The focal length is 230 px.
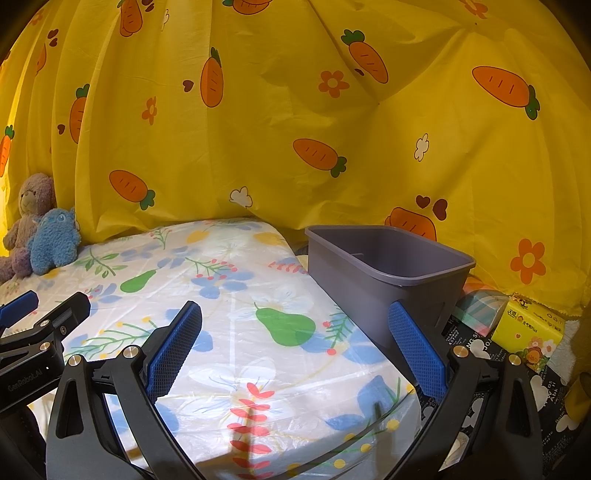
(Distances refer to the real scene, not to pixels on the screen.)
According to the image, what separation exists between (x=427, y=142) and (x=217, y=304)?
54.0 cm

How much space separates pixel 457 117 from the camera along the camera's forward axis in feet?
1.110

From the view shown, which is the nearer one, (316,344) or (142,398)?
(142,398)

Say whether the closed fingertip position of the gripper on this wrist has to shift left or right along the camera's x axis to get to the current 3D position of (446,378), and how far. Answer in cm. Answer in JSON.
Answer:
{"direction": "right", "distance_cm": 5.0}

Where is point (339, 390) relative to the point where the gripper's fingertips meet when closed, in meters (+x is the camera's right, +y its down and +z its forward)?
(0.041, 0.102, 0.048)

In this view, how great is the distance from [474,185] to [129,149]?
86.5 cm

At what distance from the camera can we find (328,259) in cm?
31.7

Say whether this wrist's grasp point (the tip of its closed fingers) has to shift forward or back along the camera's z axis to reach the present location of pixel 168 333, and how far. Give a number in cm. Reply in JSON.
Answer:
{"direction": "back", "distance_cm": 5.3}

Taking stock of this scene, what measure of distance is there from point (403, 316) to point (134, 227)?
69.5cm

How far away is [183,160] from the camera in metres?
0.487

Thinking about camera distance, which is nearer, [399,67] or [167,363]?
[167,363]

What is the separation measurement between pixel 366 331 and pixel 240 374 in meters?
0.152

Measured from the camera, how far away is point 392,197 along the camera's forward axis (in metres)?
0.567

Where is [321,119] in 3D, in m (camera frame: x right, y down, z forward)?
(0.079, -0.346, 0.576)

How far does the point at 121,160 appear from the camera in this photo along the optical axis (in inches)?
18.98

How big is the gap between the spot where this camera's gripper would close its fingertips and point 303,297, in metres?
0.195

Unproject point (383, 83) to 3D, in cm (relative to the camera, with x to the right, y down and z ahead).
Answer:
(24.2, -42.9, 47.1)

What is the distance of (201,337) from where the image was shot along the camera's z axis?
24.1 cm

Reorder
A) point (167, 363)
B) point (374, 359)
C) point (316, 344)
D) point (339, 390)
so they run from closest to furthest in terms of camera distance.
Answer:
point (167, 363) → point (339, 390) → point (374, 359) → point (316, 344)

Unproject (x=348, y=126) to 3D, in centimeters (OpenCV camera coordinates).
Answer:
(15.9, -33.5, 58.7)

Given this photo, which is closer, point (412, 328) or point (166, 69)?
point (412, 328)

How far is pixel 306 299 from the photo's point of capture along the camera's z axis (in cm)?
31.5

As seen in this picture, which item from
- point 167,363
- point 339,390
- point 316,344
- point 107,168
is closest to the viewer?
point 167,363

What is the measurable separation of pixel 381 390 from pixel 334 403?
1.88 inches

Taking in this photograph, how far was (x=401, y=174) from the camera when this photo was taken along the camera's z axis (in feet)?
1.732

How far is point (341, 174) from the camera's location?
0.653 metres

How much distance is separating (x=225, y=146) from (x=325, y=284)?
1.268ft
